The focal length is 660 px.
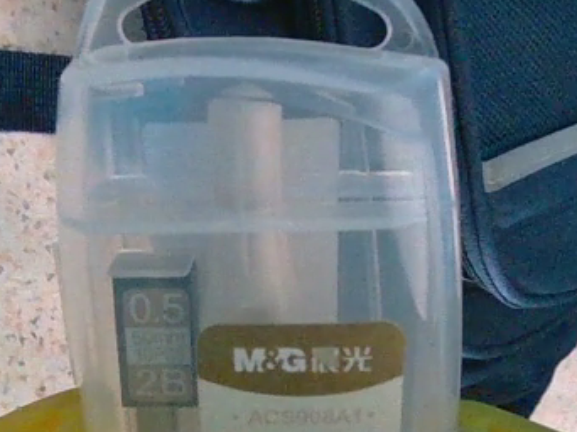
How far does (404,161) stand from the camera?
0.086 m

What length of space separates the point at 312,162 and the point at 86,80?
0.102ft

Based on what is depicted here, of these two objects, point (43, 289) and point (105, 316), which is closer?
point (105, 316)

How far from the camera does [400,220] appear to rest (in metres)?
0.085

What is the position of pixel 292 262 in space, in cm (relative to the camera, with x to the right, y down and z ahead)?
(0.0, 0.6, 8.3)

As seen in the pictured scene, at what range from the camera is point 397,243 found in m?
0.084

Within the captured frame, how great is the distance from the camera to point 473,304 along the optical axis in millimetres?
234

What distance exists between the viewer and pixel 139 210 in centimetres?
8.5

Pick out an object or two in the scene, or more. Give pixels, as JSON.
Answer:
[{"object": "clear plastic stationery case", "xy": [265, 297]}]

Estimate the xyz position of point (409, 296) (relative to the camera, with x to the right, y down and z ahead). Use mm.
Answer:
(15, 10, 83)

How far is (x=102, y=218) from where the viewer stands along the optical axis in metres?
0.086

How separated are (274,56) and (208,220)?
0.074ft

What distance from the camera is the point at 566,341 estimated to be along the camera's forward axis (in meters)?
0.330

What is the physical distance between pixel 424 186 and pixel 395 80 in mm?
14

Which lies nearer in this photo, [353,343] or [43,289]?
[353,343]

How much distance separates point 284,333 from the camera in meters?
0.081

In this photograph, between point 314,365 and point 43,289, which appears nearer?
point 314,365

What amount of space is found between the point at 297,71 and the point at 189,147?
0.055ft
